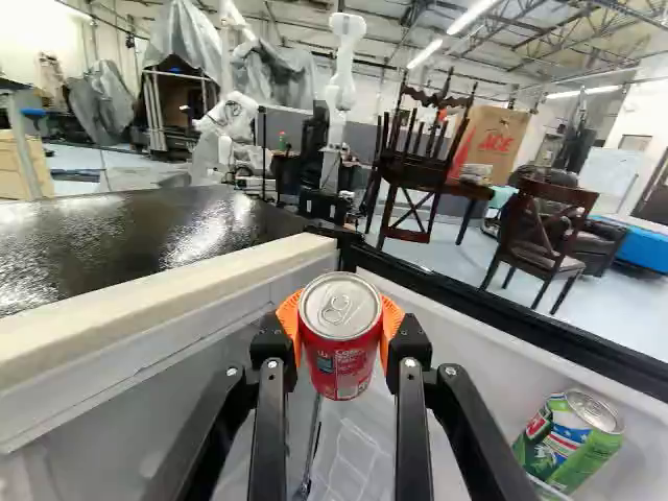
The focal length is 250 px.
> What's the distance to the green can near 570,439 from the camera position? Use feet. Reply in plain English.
I'd estimate 0.8 ft.
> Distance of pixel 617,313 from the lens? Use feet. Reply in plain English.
I'd estimate 6.5 ft.
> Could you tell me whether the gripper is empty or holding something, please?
Holding something
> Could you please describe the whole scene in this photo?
A gripper with black fingers and orange pads is holding a red drink can over a white, bin-like space, where a green can rests to the right. Behind it is a large, bright workshop with a shiny dark tabletop, wooden chairs and white robotic equipment. Some of the equipment in the background is draped with grey covers.
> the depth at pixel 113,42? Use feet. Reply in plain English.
Roughly 18.7 ft from the viewpoint.
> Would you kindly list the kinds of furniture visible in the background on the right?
Wooden chairs, a table and a dark padded armchair
